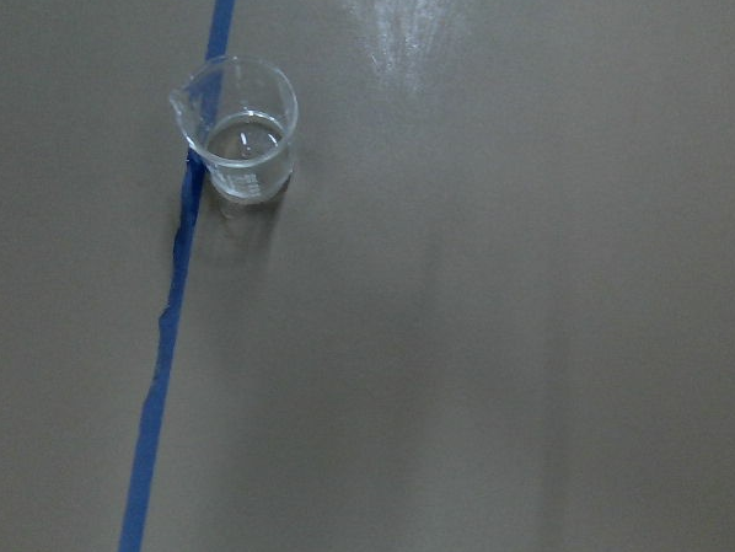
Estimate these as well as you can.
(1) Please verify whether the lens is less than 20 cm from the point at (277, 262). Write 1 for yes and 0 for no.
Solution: 0
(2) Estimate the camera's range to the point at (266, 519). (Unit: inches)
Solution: Looks like 10.8 in.
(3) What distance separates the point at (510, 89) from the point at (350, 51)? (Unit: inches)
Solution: About 3.6 in apart.
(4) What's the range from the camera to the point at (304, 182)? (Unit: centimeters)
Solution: Somewhere near 29.8 cm.
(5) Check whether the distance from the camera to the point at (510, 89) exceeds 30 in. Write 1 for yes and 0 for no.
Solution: 0
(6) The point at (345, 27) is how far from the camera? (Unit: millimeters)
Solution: It's about 312 mm away.
